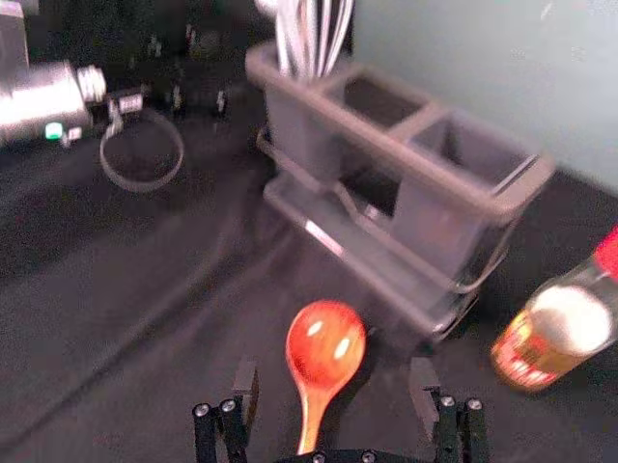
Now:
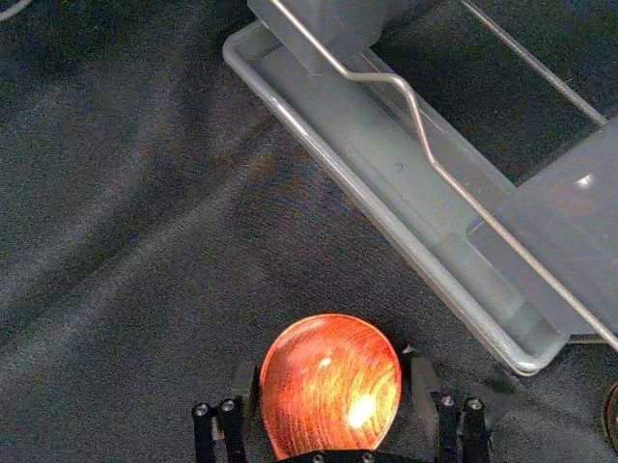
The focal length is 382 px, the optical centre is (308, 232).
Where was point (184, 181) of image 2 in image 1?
[244, 256]
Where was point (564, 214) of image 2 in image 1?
[410, 226]
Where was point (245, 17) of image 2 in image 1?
[274, 175]
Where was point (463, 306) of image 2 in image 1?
[401, 302]
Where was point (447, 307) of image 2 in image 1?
[396, 308]
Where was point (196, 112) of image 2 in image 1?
[249, 222]
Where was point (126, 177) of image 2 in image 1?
[212, 256]
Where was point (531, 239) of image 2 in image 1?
[408, 244]
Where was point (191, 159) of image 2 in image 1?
[247, 245]
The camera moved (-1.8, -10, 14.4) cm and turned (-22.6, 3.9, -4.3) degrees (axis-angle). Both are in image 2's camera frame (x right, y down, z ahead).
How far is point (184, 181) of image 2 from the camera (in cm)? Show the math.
In image 1: (244, 256)
Lens distortion: small
With the camera's turn undone = (244, 256) rotated by (22.6, -3.9, 4.3) degrees = (216, 93)
Parallax in y = 93 - 181 = -88 px
Pixels from centre = 93 - 232 = -139 px
Depth = (focal length * move down - pixels from centre * move ahead) / parallax = (382 * (-10) - (-139) * 14.4) / (-88) = (-3820 - (-2001.6)) / (-88) = -1818.4 / (-88) = 20.7 cm
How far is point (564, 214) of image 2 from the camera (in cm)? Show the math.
In image 1: (410, 226)
Lens distortion: small
With the camera's turn undone = (410, 226) rotated by (22.6, -3.9, 4.3) degrees = (396, 75)
Parallax in x = 396 - 564 = -168 px
Pixels from centre = 396 - 308 = 88 px
Depth = (focal length * move right - pixels from centre * move ahead) / parallax = (382 * (-1.8) - 88 * 14.4) / (-168) = (-687.6 - 1267.2) / (-168) = -1954.8 / (-168) = 11.6 cm
